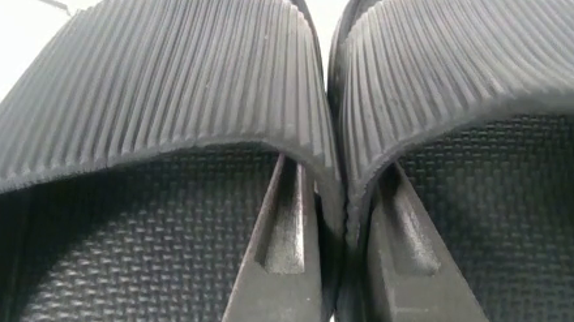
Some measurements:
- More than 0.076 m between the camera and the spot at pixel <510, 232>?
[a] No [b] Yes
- [b] Yes
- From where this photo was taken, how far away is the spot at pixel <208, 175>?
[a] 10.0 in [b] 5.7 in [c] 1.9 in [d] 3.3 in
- [b] 5.7 in
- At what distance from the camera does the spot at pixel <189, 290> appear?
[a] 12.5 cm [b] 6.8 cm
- [a] 12.5 cm
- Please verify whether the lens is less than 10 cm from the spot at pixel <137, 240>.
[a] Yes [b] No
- [b] No
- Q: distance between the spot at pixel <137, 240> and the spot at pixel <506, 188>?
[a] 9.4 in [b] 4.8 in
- [b] 4.8 in
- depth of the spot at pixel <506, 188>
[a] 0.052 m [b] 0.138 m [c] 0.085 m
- [b] 0.138 m
